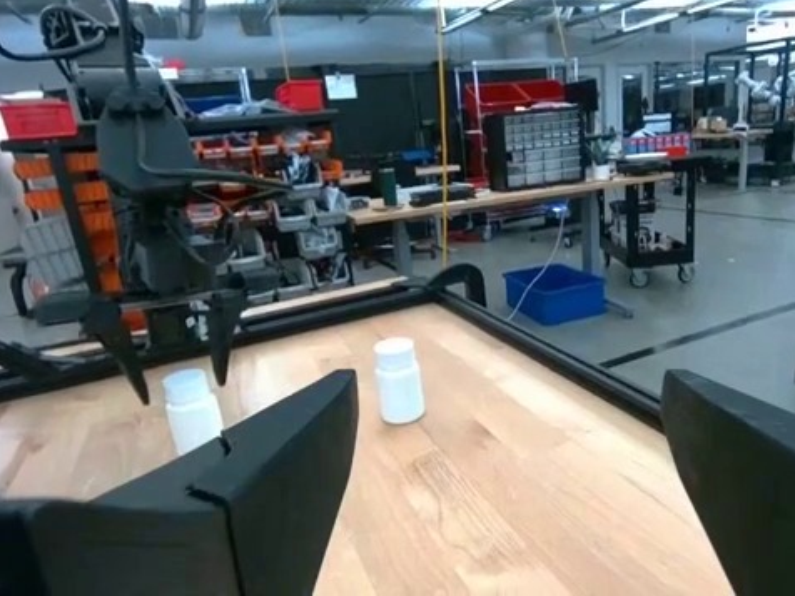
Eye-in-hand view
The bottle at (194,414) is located 42.2 cm from the end effector's fingertips.
